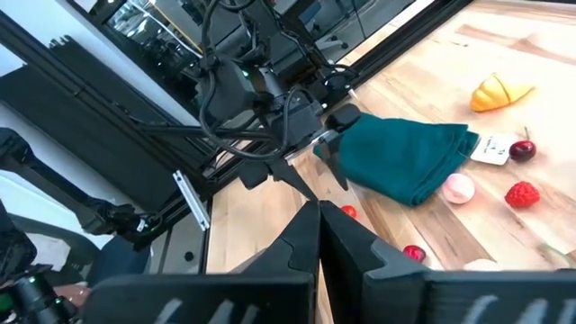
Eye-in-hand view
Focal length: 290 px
<question>Can you tell me whether the spot at pixel (337, 213) or the spot at pixel (337, 46) is closer to the camera? Format: JSON</question>
<answer>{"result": "spot at pixel (337, 213)"}</answer>
<question>Please tell me the depth of the spot at pixel (342, 29) as seen from the camera. [feet] No need to be exact. Format: JSON</question>
<answer>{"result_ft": 11}</answer>
<question>Could you estimate how far the spot at pixel (150, 180) is from the camera? [feet] No need to be exact. Format: JSON</question>
<answer>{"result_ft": 10}</answer>
